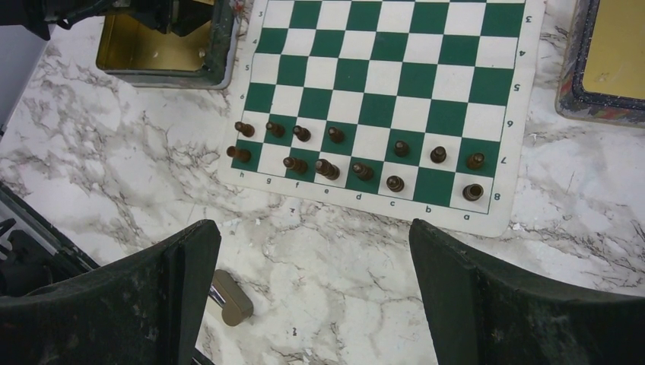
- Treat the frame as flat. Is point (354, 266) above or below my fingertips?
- below
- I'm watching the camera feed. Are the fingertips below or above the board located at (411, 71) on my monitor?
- below
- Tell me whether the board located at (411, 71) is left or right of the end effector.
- right
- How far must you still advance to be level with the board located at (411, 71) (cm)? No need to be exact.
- 24 centimetres
